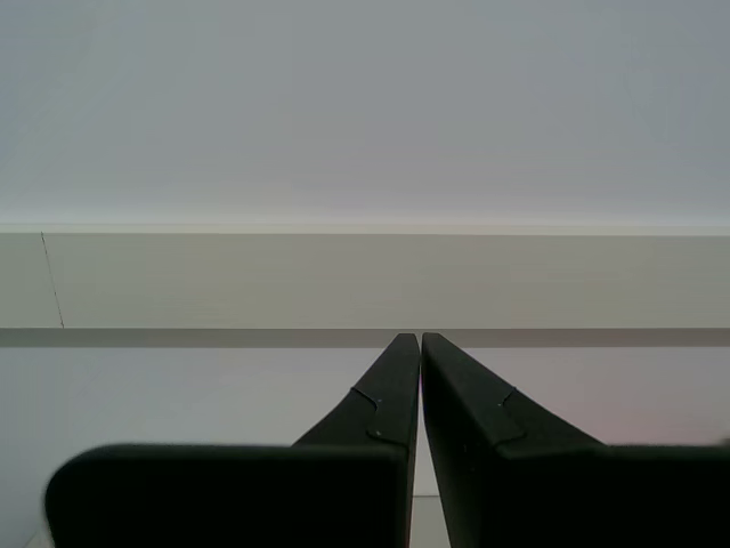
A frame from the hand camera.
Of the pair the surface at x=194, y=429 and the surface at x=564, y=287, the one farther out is the surface at x=194, y=429.
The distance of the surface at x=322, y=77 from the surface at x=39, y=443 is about 61.6 cm.
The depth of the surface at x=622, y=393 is 60.4 cm.
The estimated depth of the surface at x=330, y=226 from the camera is 51.3 cm.
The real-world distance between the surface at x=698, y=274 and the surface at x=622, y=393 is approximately 18.8 cm.
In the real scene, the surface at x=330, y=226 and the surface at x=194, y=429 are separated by 34.4 cm, point to point.
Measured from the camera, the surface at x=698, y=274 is 51.8 cm away.
